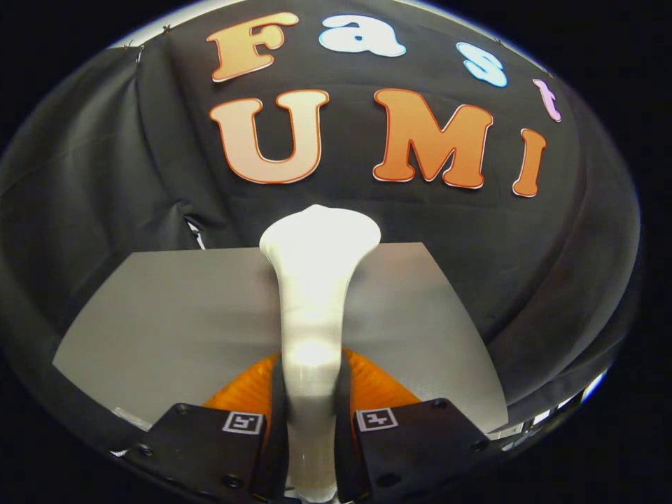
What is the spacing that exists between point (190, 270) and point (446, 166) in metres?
0.690

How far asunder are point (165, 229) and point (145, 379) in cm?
77.1

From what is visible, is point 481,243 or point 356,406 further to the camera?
point 481,243

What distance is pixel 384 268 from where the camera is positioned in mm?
276

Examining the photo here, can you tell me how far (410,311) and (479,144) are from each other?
24.90 inches

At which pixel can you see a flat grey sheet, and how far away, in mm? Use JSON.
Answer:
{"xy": [172, 328], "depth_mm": 179}

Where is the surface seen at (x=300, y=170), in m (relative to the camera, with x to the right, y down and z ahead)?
(-0.103, -0.289, 0.647)

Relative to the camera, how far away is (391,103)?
0.468 m

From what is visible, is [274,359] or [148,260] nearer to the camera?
[274,359]

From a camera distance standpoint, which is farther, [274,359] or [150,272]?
[150,272]

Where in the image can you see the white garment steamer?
(312, 308)

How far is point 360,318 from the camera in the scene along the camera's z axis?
0.688 feet

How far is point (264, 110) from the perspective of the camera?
0.511 metres

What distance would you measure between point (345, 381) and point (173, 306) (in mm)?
221

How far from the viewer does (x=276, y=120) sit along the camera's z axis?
1.753 ft

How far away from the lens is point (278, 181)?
674mm

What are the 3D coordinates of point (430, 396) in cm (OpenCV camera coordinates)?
(8.0, 13.0, 13.0)

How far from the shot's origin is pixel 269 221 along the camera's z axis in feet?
2.574

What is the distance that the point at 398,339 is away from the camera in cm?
18.6
